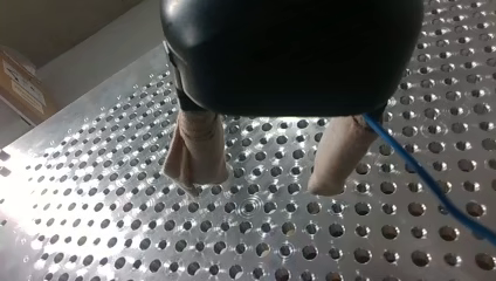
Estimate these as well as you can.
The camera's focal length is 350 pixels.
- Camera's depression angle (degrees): 45 deg
